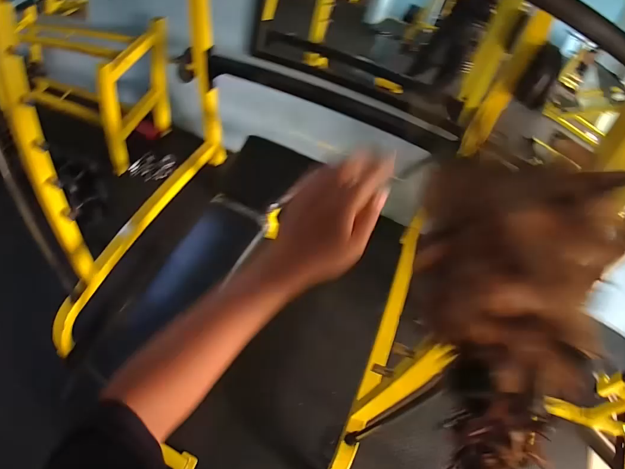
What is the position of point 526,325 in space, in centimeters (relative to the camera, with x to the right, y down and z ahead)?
(12.3, 5.2, 18.1)

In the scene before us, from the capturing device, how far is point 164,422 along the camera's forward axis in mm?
304

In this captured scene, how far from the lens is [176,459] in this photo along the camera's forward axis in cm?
105.7

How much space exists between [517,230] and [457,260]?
45mm

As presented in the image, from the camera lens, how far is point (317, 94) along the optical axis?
163.7 cm

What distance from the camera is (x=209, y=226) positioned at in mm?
1260

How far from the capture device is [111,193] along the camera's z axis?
1.717 m

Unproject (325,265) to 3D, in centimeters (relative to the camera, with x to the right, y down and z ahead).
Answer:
(1.2, 3.0, 36.5)

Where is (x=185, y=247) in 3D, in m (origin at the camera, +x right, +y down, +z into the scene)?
(-0.439, 0.041, 1.215)

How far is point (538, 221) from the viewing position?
144 mm

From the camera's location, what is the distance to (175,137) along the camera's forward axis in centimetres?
219.4

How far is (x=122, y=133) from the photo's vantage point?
174.0 centimetres

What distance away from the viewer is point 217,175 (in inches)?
71.45
